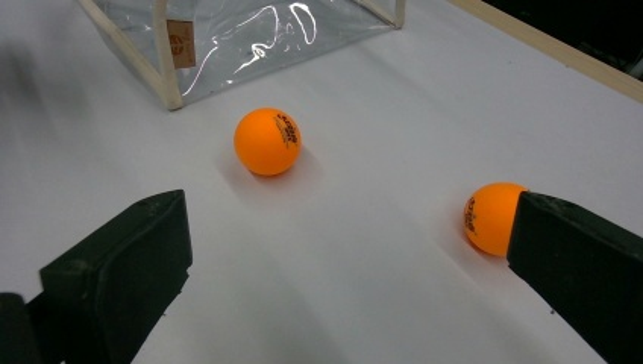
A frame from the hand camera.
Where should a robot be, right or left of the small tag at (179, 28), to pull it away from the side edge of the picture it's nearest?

right

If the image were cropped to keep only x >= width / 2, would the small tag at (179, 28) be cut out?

yes

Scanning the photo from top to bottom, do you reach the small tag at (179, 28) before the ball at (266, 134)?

yes

